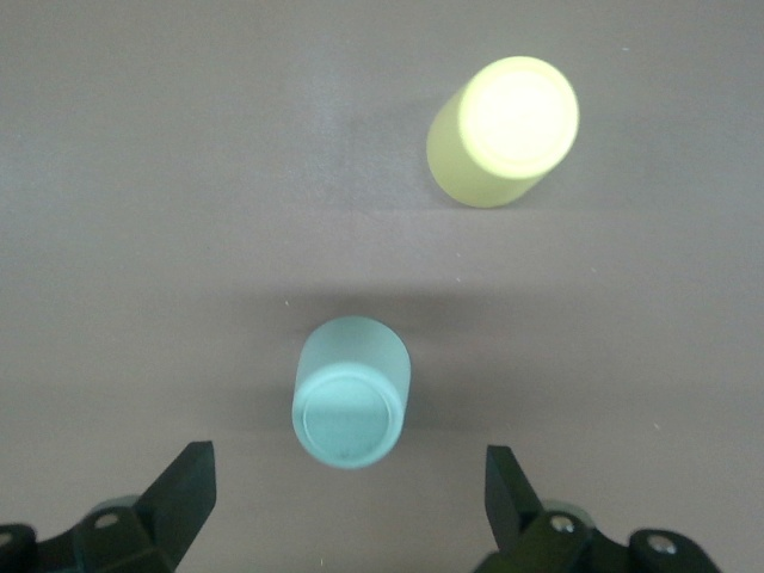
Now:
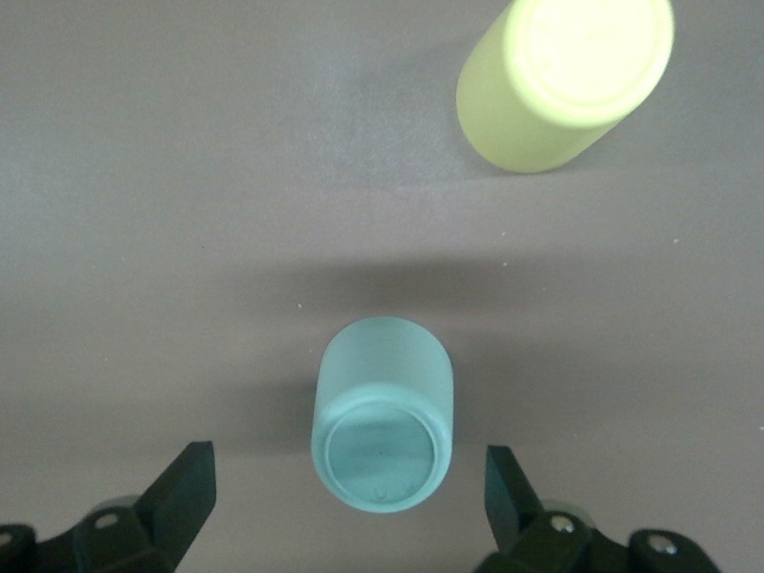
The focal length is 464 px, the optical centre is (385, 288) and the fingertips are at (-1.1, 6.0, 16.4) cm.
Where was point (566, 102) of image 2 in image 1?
[502, 160]
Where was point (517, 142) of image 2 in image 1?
[469, 184]
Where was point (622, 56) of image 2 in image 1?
[542, 130]
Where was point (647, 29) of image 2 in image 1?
[559, 113]
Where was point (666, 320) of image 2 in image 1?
[586, 335]
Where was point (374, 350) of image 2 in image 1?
[345, 340]
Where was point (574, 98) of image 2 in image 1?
[508, 157]
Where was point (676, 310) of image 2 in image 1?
[594, 327]
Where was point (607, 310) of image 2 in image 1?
[539, 324]
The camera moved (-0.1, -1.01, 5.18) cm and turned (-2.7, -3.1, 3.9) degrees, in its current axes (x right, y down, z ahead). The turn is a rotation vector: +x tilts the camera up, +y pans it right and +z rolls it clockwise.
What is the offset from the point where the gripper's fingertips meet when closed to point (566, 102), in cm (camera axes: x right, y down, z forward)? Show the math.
Same point in image 1: (502, 160)
Lens distortion: small
Corrected for the turn = (502, 160) rotated by (2.7, 3.1, -3.9) degrees = (521, 125)
Disparity in x = 521 - 566 = -45 px
Pixels from centre = 521 - 385 = 136 px
Depth = (focal length * move right - pixels from centre * move ahead) / disparity = (464 * (-0.1) - 136 * 5.18) / (-45) = (-46.4 - 704.48) / (-45) = -750.88 / (-45) = 16.7 cm
Right of the camera = (x - centre x) * depth / focal length = (566 - 385) * 16.7 / 464 = 6.5 cm
Down from the camera = (y - centre y) * depth / focal length = (102 - 288) * 16.7 / 464 = -6.7 cm
Offset = (right, down, depth) - fingertips = (6.5, -6.7, 16.7) - (-1.1, 6.0, 16.4) = (7.6, -12.7, 0.3) cm
Between the fingers? no
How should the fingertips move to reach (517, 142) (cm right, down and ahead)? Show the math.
Same point in image 1: (469, 184)
Lens distortion: small
Corrected for the turn = (469, 184) rotated by (2.7, 3.1, -3.9) degrees = (488, 153)
Disparity in x = 488 - 517 = -29 px
Pixels from centre = 488 - 385 = 103 px
Depth = (focal length * move right - pixels from centre * move ahead) / disparity = (464 * (-0.1) - 103 * 5.18) / (-29) = (-46.4 - 533.54) / (-29) = -579.94 / (-29) = 20.0 cm
Right of the camera = (x - centre x) * depth / focal length = (517 - 385) * 20.0 / 464 = 5.7 cm
Down from the camera = (y - centre y) * depth / focal length = (142 - 288) * 20.0 / 464 = -6.3 cm
Offset = (right, down, depth) - fingertips = (5.7, -6.3, 20.0) - (-1.1, 6.0, 16.4) = (6.8, -12.3, 3.6) cm
Between the fingers? no
